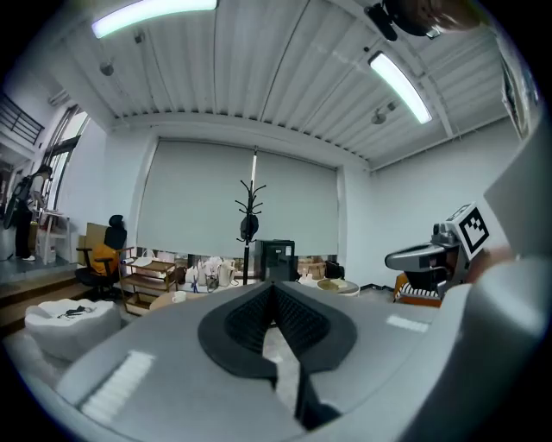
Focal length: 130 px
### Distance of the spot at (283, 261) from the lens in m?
1.44

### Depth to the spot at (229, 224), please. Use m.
1.89

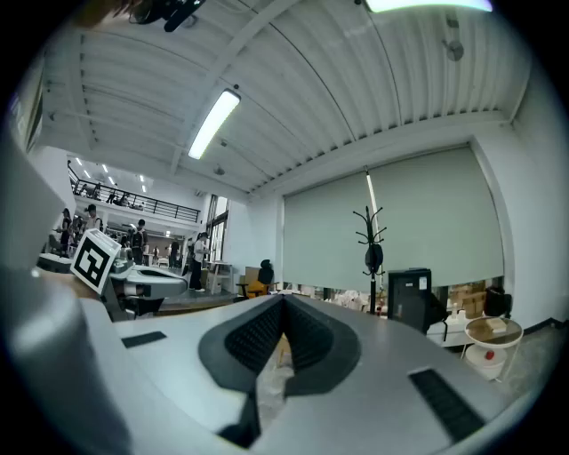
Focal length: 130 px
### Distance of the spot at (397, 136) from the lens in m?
1.34

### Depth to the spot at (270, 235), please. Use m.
2.78

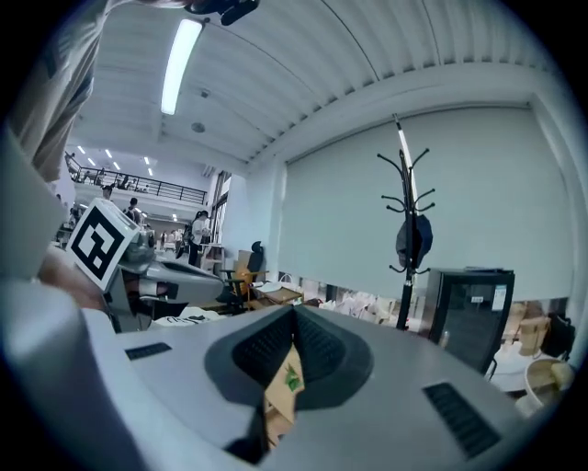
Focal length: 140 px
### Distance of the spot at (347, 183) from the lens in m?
1.47

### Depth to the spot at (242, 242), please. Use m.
2.70

